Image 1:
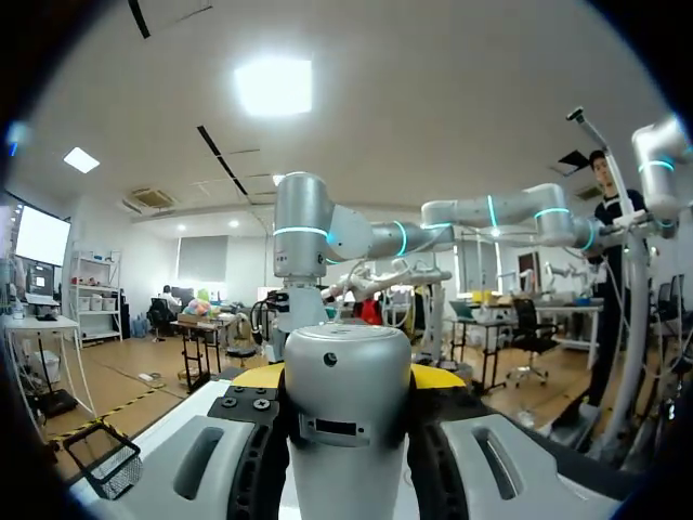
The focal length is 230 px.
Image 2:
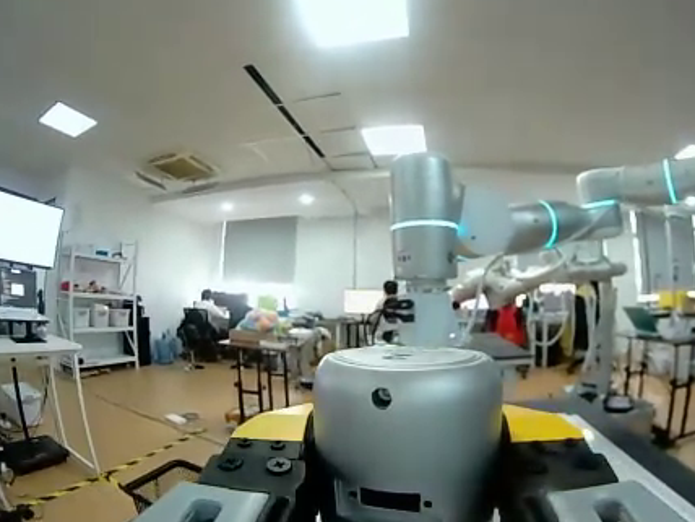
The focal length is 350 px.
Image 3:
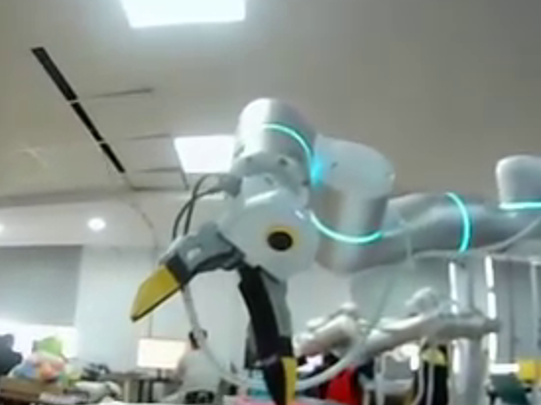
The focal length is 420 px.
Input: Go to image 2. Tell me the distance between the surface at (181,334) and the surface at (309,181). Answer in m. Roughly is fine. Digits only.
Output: 2.9
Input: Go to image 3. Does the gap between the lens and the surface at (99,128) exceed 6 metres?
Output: no
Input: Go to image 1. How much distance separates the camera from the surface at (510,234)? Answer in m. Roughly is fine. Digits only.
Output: 4.2
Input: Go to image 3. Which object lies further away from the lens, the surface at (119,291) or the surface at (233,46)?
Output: surface at (119,291)
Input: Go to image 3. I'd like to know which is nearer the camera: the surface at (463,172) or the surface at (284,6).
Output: surface at (284,6)
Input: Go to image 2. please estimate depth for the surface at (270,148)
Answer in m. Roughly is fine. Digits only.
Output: 3.6
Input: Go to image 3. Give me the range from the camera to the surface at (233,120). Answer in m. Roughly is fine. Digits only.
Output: 3.1
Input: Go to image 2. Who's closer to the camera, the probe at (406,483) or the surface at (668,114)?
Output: probe at (406,483)
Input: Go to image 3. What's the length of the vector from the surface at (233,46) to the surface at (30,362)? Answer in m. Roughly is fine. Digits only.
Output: 2.1
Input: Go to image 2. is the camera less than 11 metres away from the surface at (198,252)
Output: yes
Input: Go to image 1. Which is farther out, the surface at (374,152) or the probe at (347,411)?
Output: surface at (374,152)
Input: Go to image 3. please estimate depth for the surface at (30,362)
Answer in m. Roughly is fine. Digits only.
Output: 1.7
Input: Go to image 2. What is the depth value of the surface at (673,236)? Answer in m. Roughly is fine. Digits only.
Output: 3.2
